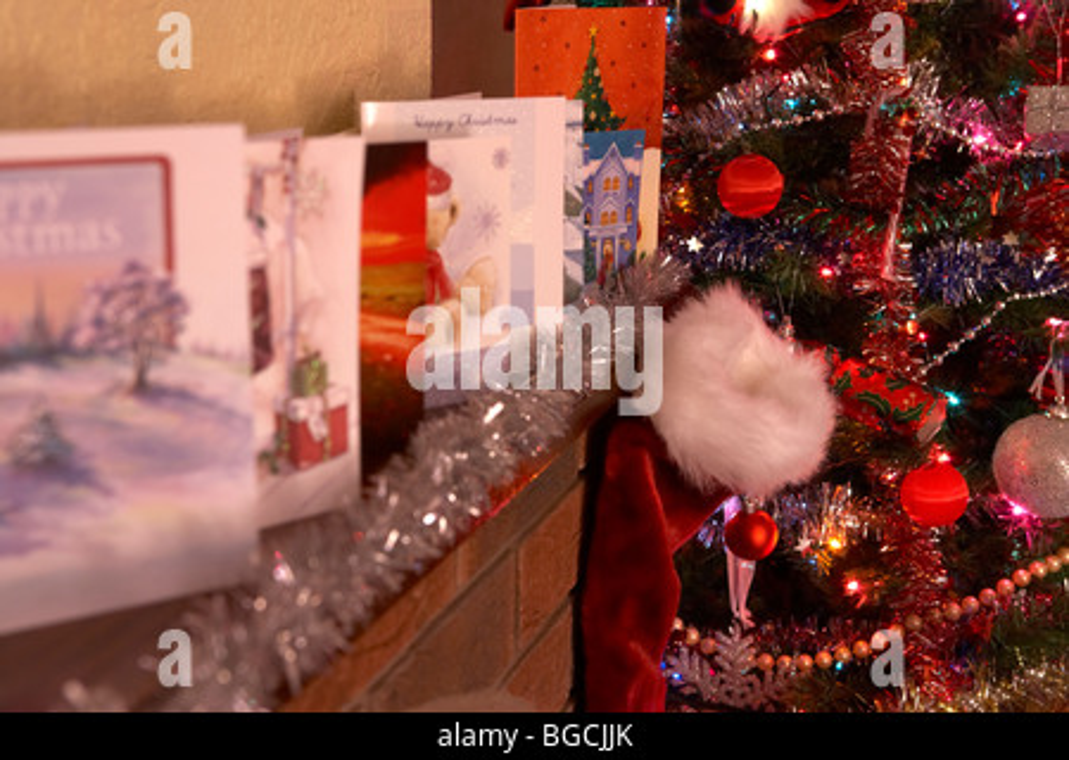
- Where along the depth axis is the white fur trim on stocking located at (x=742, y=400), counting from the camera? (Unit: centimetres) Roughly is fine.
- around 113 cm
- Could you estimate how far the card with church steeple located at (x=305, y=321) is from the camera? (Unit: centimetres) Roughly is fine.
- around 92 cm
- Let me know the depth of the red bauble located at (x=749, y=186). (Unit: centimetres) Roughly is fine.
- around 152 cm
